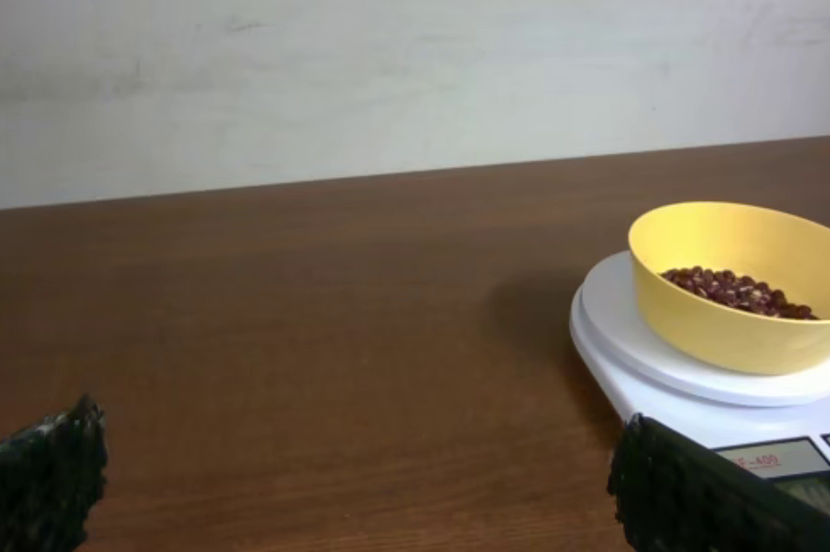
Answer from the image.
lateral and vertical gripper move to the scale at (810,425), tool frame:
0.219 m right and 0.126 m down
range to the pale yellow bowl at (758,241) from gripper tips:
0.343 m
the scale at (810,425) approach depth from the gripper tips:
0.133 m
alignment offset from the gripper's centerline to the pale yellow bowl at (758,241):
0.240 m right and 0.072 m down
